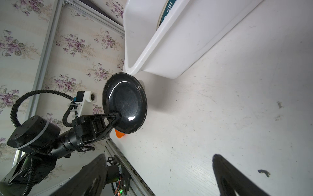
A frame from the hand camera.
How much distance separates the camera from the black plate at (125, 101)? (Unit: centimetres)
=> 31.1 cm
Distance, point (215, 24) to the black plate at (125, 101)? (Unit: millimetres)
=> 265 mm
